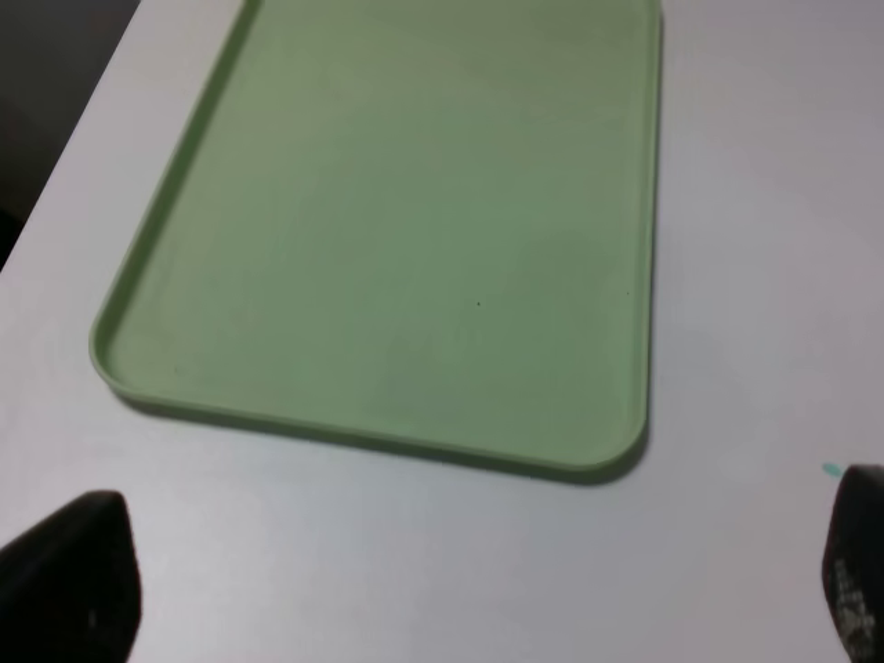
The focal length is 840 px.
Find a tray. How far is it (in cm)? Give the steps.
Location: (416, 234)
Opposite edges: (144, 223), (653, 242)
Size in the image = √((653 - 144)² + (242 - 223)²) = 509 px
Physical size ≈ 27.2 cm
Distance = focal length × physical size / size in the image = 840 × 27.2 / 509 = 44.9 cm
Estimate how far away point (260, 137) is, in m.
0.490
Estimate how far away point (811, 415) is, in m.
0.407
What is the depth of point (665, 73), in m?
0.538
